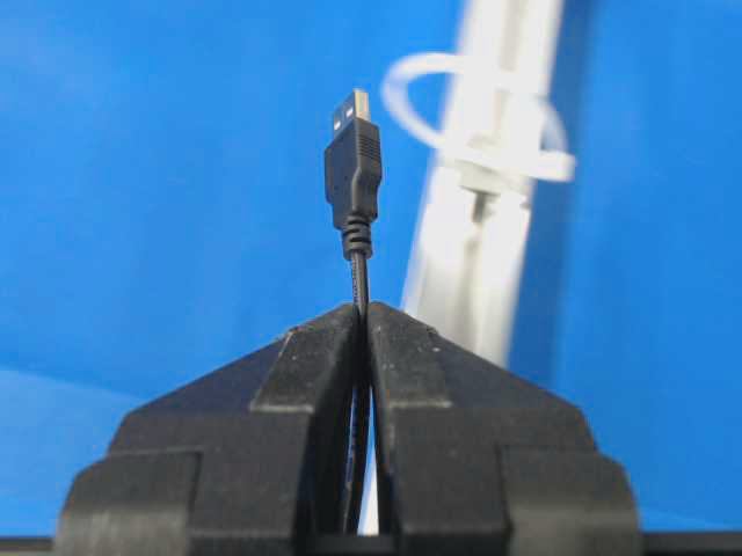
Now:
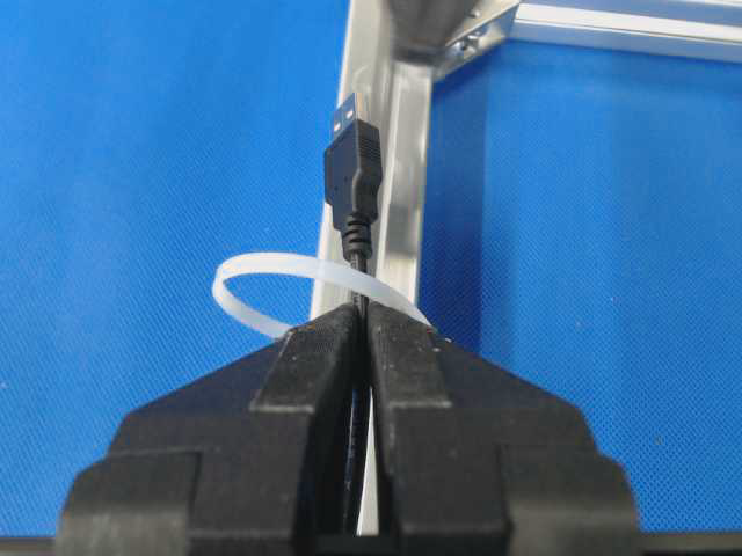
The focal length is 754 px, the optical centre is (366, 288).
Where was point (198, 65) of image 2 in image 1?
out of view
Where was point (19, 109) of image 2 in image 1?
out of view
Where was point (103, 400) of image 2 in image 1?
[257, 201]
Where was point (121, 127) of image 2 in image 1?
out of view
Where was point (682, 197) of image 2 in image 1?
out of view
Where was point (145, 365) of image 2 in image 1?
[291, 177]
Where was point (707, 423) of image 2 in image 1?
out of view
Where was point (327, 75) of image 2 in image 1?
out of view
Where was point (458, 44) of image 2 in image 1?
out of view
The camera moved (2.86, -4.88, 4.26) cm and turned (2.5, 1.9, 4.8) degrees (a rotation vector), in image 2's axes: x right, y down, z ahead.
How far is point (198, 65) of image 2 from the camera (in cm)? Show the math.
Same point in image 1: out of view, so can't triangulate
Depth by eye ≈ 28.1 cm
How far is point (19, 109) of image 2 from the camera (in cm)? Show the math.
Same point in image 1: out of view, so can't triangulate
Depth by eye ≈ 26.9 cm
